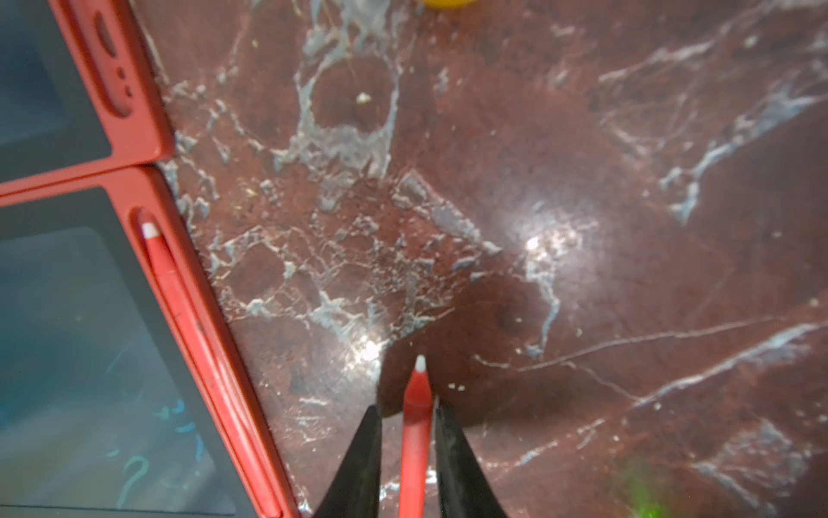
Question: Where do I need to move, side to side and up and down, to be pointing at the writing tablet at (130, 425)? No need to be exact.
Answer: 4 inches left and 1 inch down

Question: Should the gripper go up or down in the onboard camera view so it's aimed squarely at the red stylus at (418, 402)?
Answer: Up

